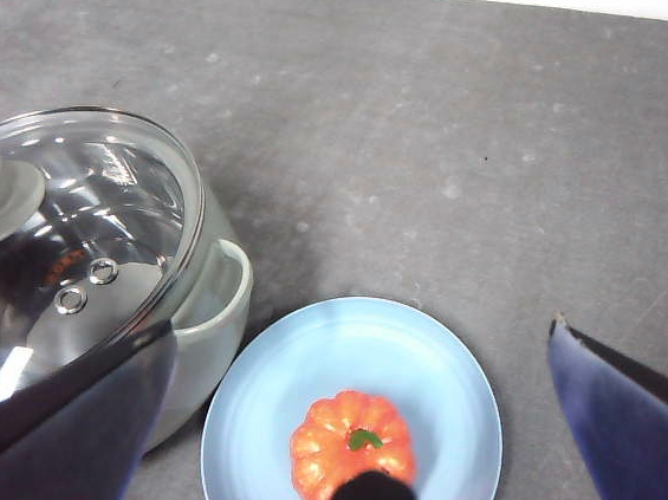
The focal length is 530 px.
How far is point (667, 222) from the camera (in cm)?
46.5
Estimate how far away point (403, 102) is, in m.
0.59
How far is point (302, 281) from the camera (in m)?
0.46
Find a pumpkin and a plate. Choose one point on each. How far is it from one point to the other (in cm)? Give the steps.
Pumpkin: at (351, 453), depth: about 31.4 cm
Plate: at (436, 362), depth: about 39.6 cm
Difference across the image: about 7.0 cm
Depth difference = 39.6 - 31.4 = 8.2 cm
Straight-line distance = sqrt(difference across the image^2 + depth difference^2) = sqrt(7.0^2 + 8.2^2) = 10.8 cm
